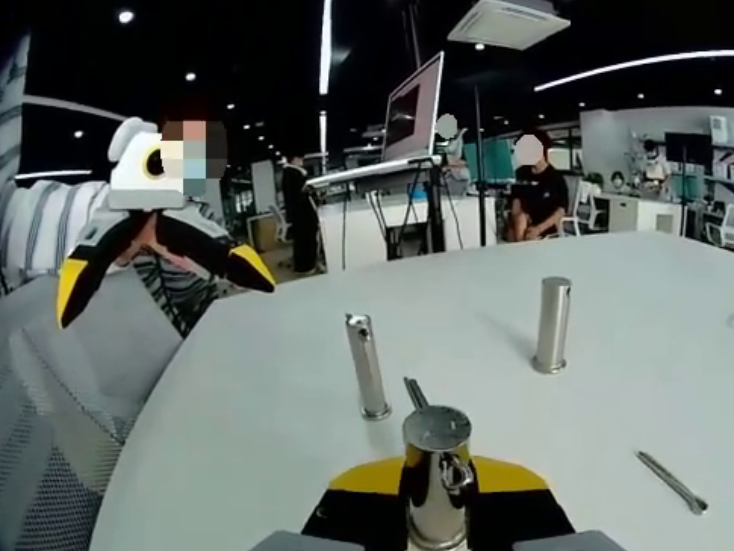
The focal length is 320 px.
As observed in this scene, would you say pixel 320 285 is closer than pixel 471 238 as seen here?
Yes

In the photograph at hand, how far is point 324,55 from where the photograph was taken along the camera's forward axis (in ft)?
10.11

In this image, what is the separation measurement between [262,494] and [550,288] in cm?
20.4

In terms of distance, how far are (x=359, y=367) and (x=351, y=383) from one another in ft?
0.18

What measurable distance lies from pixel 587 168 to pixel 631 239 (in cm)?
552.2

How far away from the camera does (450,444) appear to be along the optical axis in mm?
74

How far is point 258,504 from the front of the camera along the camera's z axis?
12.3cm

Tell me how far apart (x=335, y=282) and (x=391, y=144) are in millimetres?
504

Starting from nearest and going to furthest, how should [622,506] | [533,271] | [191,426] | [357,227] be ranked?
[622,506]
[191,426]
[533,271]
[357,227]

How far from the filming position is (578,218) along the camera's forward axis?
2.81 metres

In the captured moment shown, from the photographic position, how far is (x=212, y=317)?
1.387 feet

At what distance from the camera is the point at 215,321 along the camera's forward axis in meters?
0.40

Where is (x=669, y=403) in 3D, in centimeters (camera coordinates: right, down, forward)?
(18.4, 7.4, 11.9)

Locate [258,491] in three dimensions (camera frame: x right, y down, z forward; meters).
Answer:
(-0.062, 0.107, 0.132)

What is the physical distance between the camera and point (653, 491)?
74 mm

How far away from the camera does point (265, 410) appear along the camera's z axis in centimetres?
20.0

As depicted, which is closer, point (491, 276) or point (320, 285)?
point (491, 276)
